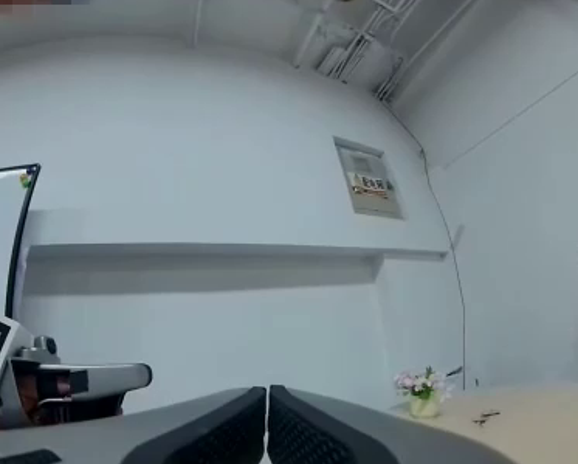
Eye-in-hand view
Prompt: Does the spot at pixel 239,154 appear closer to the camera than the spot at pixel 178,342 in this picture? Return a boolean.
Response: False

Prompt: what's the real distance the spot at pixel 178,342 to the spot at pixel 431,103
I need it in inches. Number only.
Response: 97.7

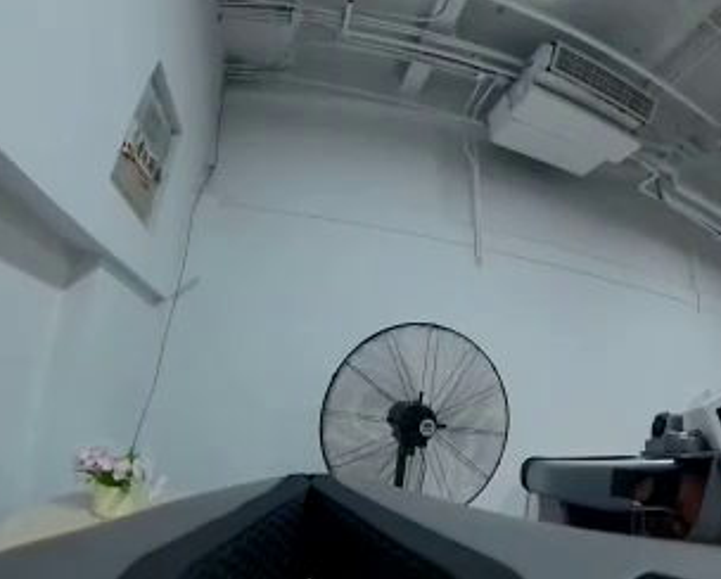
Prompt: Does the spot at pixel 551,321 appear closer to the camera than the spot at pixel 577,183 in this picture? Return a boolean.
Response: True

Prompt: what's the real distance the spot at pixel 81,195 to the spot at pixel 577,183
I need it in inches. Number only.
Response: 130.1

